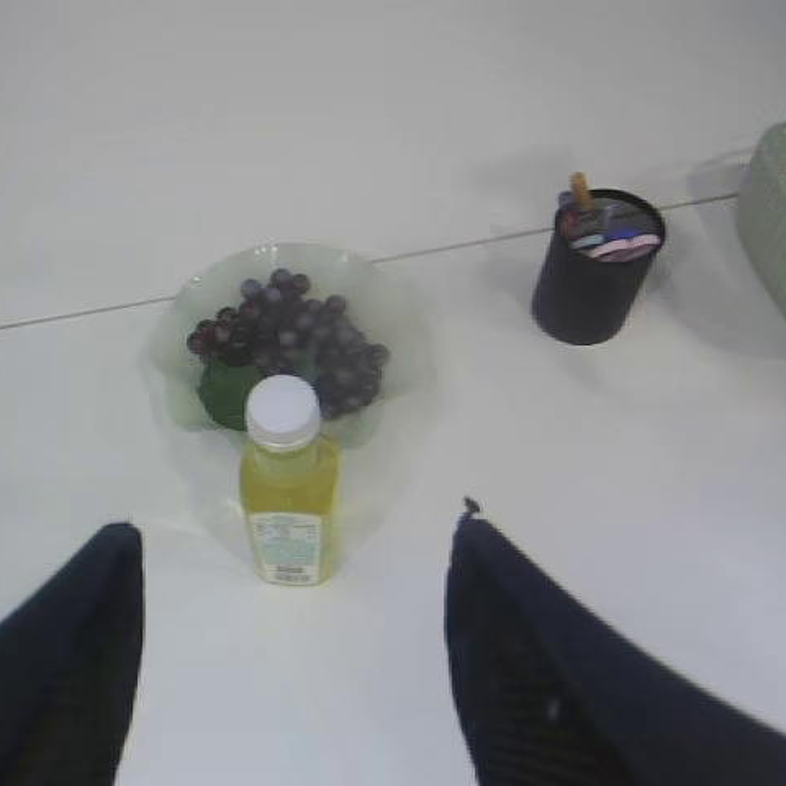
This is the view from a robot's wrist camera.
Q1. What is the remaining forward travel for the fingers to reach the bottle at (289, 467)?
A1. The remaining forward travel before the fingers are even with the bottle at (289, 467) is 303 millimetres.

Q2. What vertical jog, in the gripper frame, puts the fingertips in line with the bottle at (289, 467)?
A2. The up/down offset of the bottle at (289, 467) from the tool axis, in gripper coordinates, is 145 millimetres down.

